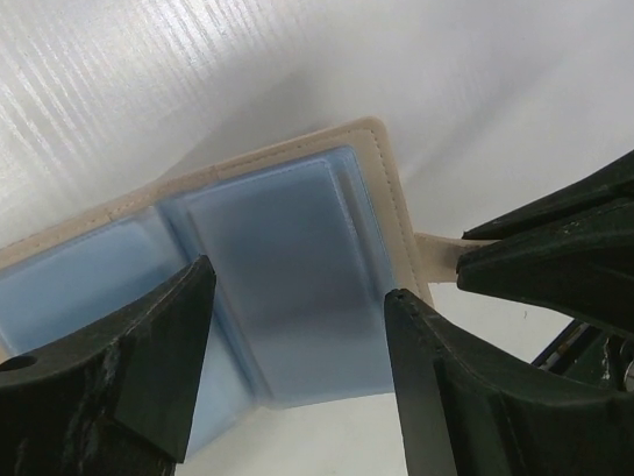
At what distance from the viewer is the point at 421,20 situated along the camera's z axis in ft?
0.664

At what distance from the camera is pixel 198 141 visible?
0.543 ft

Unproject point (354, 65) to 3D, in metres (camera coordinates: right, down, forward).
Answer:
(0.016, -0.072, 0.190)

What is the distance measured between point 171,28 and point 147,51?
1.2 cm

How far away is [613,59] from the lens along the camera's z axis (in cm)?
27.3

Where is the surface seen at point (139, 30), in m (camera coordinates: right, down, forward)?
(-0.059, -0.068, 0.150)

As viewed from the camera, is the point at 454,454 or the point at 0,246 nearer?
the point at 454,454

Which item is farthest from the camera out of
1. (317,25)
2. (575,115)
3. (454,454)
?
(575,115)

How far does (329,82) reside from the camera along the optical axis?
186 mm

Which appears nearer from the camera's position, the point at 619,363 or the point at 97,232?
the point at 97,232

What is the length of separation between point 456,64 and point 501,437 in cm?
19.5

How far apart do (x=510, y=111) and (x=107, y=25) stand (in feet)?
0.631

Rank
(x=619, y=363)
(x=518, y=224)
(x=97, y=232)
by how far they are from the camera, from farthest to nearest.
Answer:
(x=619, y=363) → (x=97, y=232) → (x=518, y=224)

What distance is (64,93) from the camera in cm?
14.3

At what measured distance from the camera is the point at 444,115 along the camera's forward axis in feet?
0.713

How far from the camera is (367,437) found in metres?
0.230

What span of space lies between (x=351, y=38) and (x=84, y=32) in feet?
0.328

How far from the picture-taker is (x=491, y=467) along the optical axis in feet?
0.209

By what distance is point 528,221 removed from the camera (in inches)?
5.04

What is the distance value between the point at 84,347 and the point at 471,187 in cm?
19.7

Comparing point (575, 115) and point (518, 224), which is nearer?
point (518, 224)

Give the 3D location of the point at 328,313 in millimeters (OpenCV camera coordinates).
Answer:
(4, 26, 158)

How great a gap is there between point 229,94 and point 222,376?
107 millimetres
